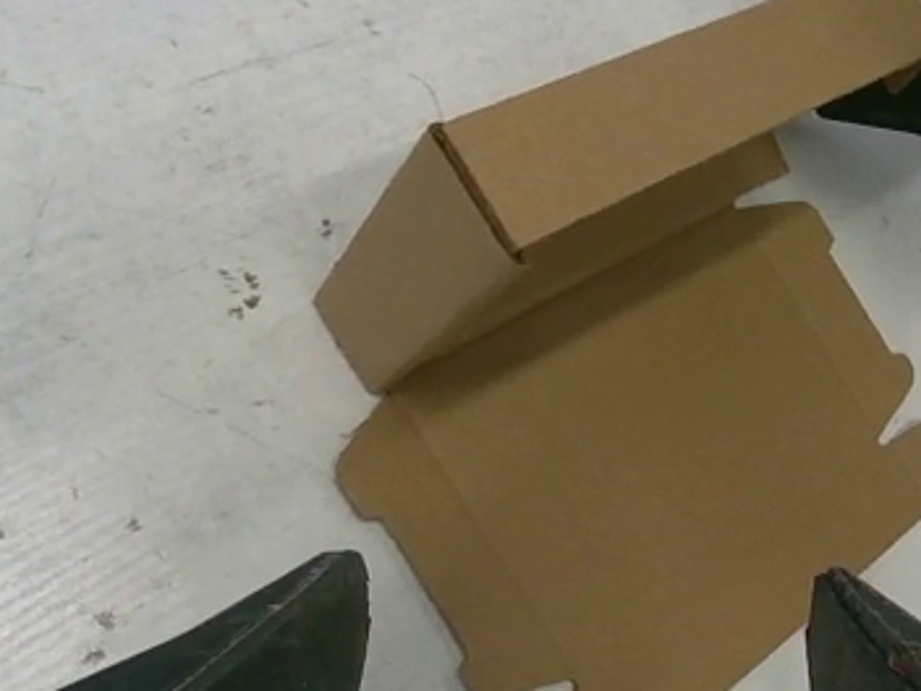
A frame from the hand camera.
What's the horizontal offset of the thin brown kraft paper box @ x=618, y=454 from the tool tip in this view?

4 millimetres to the right

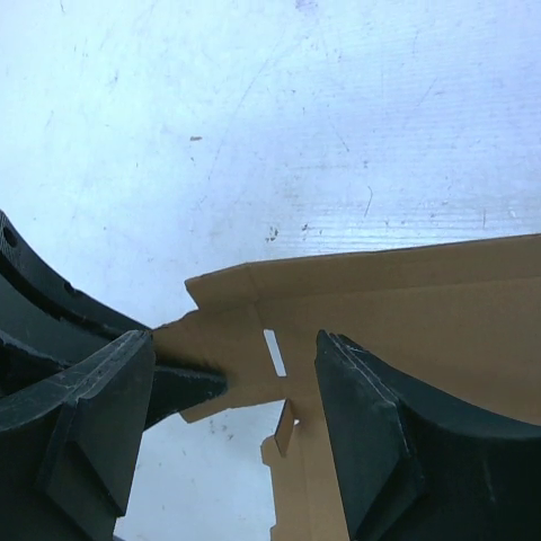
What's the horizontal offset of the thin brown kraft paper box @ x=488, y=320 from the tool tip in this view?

97 millimetres to the right

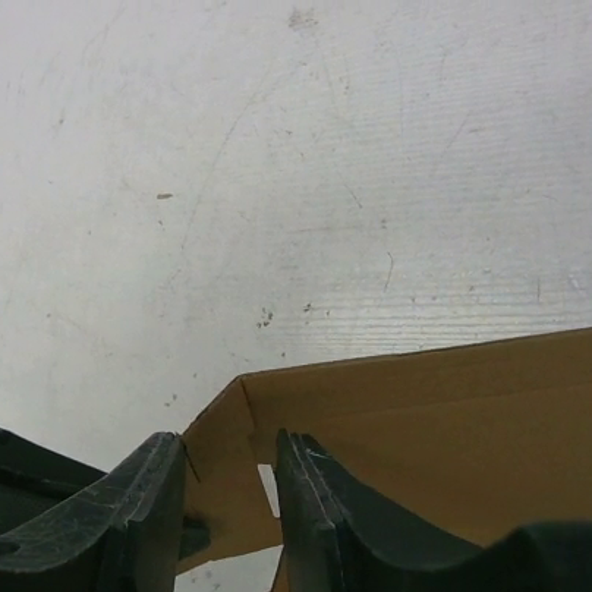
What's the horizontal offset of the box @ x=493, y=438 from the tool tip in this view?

74 millimetres to the right

